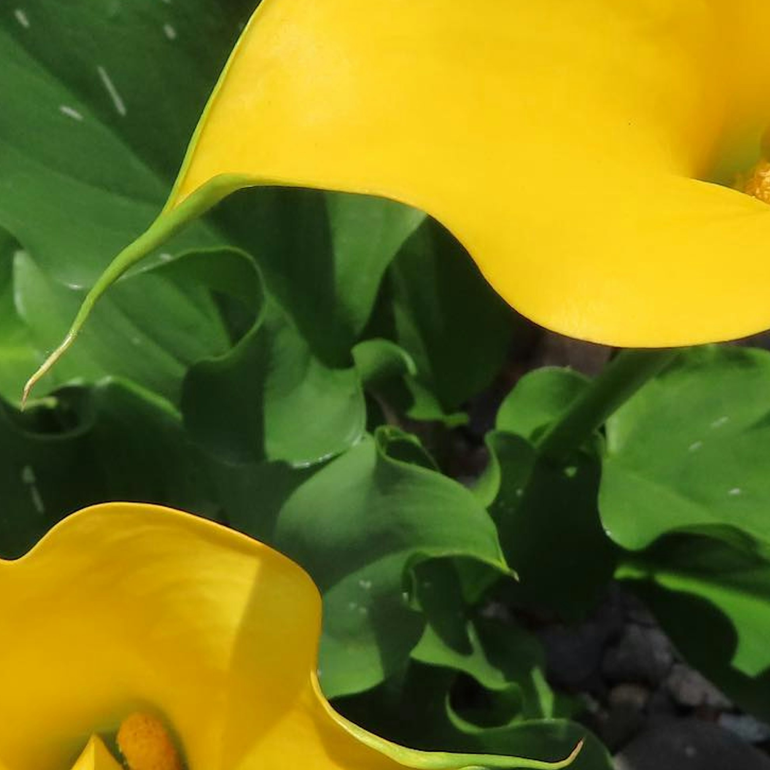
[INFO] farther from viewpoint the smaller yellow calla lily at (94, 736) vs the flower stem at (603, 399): the flower stem
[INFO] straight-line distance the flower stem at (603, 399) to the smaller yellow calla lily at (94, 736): 7.4cm
